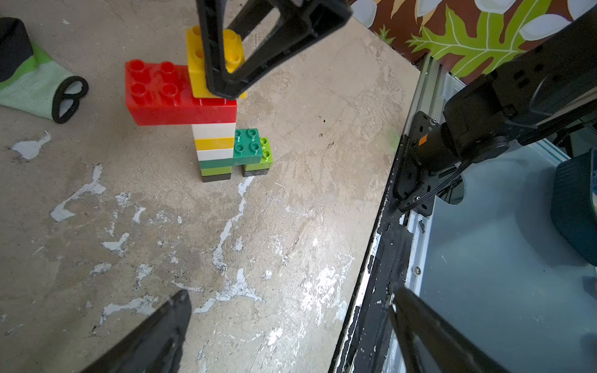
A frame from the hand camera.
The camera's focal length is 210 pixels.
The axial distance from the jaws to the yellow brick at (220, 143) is 11.2cm.
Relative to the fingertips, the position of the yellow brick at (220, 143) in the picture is higher.
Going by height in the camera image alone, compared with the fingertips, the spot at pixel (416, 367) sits lower.
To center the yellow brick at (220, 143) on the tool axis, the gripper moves 6.4cm left and 3.6cm up.
